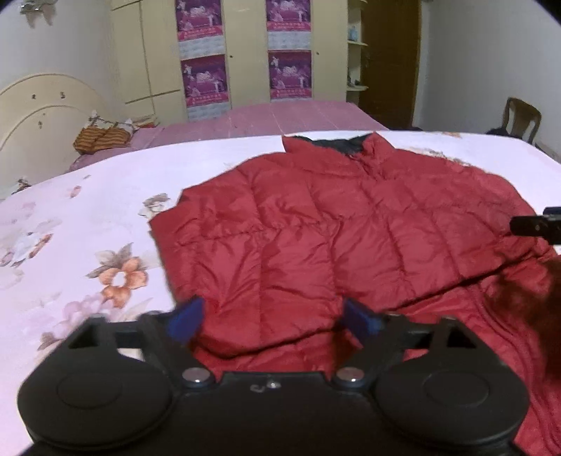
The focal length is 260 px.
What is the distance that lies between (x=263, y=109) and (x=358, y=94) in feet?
4.792

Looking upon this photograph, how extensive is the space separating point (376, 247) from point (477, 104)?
8.975ft

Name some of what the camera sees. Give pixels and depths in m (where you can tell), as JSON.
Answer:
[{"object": "wooden chair", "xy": [521, 119]}, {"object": "red puffer jacket", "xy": [316, 239], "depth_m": 0.199}, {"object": "yellow wardrobe", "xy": [245, 53], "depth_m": 1.777}, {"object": "dark door", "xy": [389, 60], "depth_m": 2.198}, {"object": "pink-covered bed", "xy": [274, 116], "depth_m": 1.473}, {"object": "cream headboard", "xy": [39, 112]}]

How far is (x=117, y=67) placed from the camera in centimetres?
156.4

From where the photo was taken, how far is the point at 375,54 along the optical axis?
7.063 feet

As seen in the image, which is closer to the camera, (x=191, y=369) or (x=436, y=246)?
(x=191, y=369)

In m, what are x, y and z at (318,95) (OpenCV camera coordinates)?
(0.408, -1.254, 2.114)

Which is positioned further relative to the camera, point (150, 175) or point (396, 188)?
point (150, 175)

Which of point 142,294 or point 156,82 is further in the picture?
point 156,82

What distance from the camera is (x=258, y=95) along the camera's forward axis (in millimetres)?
2043

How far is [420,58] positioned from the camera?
7.100 feet

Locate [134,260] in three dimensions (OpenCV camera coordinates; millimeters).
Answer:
(-134, 25, 226)

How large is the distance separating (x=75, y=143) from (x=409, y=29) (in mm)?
3258

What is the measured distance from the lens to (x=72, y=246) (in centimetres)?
24.5

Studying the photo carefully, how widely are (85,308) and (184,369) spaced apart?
184 mm

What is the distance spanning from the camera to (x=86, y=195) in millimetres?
334

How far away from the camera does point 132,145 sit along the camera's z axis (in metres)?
1.336

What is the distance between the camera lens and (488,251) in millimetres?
183
